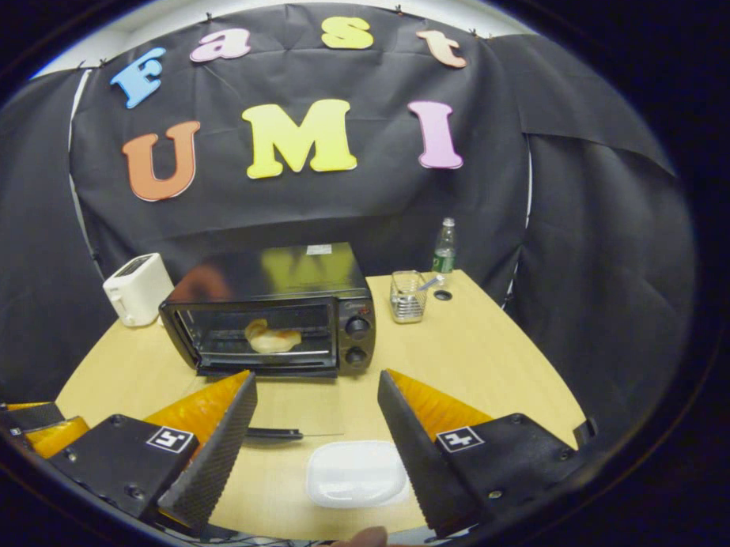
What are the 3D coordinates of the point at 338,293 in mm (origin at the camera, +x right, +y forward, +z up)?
(-37, 361, -33)

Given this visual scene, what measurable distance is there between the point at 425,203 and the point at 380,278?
14.26 inches

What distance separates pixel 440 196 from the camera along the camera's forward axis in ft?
2.899

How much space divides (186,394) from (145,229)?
64.7 cm

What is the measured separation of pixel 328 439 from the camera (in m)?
0.306

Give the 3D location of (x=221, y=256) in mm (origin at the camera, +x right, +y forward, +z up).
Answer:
(-322, 508, 46)

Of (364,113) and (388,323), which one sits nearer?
(388,323)

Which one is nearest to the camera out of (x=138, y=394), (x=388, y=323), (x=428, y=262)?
(x=138, y=394)

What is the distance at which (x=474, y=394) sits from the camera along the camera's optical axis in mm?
385

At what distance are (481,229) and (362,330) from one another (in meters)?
0.825

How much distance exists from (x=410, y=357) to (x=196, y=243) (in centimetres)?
79.2

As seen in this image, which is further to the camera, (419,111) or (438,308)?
(419,111)

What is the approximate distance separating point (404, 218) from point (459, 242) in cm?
27.0

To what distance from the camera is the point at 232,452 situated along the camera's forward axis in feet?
0.231

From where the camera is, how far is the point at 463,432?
0.231 ft

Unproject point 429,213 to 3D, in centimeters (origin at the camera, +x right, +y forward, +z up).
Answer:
(24.5, 90.3, 24.8)

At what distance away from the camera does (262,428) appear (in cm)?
27.2

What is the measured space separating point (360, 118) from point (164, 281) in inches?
35.32

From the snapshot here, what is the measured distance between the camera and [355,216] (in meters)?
0.856

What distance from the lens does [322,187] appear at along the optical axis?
0.798 metres

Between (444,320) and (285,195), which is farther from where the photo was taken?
(285,195)

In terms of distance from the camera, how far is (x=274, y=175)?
746 mm

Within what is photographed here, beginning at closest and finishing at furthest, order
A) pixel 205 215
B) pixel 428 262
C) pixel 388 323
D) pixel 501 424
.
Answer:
pixel 501 424
pixel 388 323
pixel 205 215
pixel 428 262
